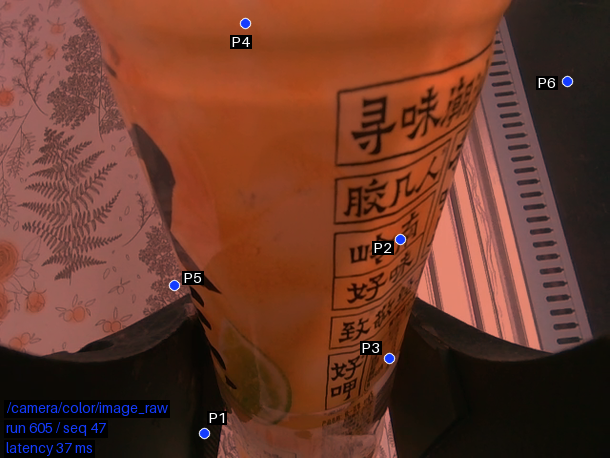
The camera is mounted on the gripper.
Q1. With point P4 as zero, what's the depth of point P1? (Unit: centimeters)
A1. ~6.1 cm.

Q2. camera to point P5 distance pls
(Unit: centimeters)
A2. ~32.5 cm.

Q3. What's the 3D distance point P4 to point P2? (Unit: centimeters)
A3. ~3.8 cm.

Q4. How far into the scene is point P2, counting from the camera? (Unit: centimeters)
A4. ~6.0 cm.

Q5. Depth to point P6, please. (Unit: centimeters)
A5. ~34.2 cm.

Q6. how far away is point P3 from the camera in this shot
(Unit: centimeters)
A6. ~8.5 cm.

